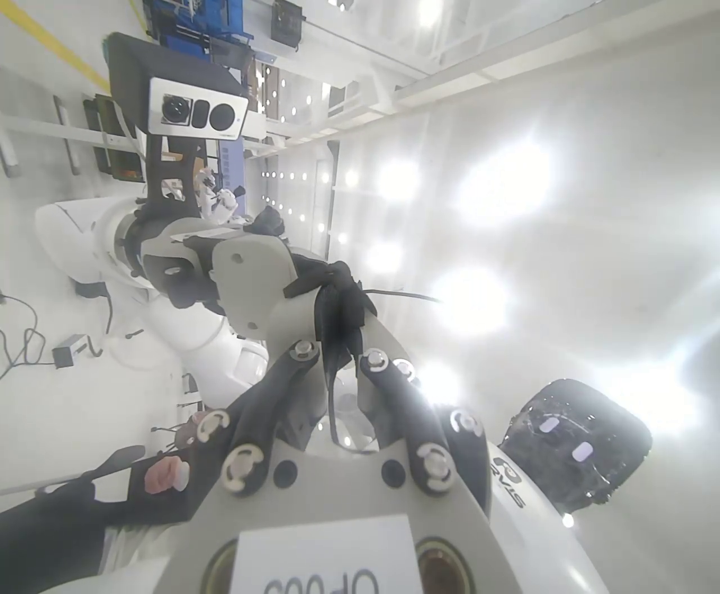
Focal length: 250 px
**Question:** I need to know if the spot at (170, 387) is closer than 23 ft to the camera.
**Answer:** yes

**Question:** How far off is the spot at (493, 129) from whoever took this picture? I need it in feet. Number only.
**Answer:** 12.8

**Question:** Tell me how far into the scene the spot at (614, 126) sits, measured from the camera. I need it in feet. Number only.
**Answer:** 9.3

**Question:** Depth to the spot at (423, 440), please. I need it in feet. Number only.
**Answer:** 0.2

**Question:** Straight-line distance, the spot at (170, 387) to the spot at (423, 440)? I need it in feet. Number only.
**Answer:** 15.2

